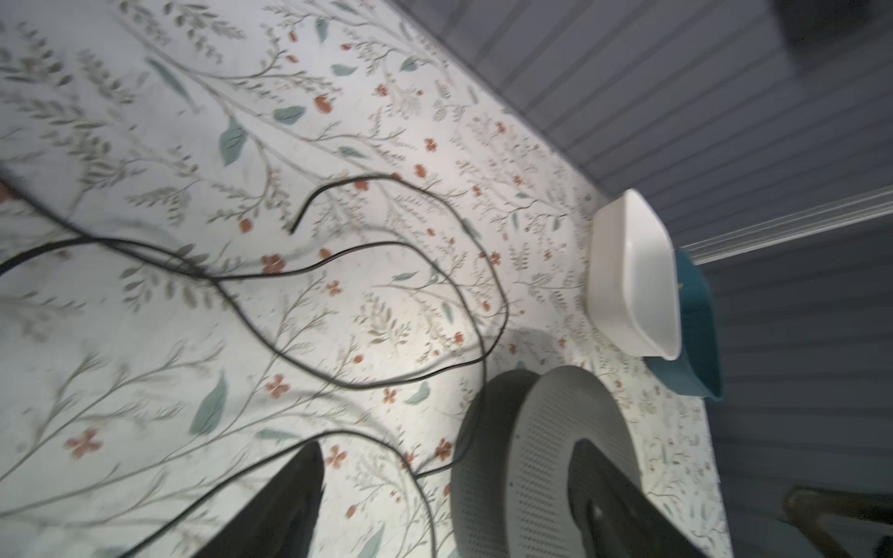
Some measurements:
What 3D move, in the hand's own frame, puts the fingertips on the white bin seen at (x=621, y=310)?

right: 0.234 m / down: 0.132 m / forward: 0.288 m

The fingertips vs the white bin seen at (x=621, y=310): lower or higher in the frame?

lower

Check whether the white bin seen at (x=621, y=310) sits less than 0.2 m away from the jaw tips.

no

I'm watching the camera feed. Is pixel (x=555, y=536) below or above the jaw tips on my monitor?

below

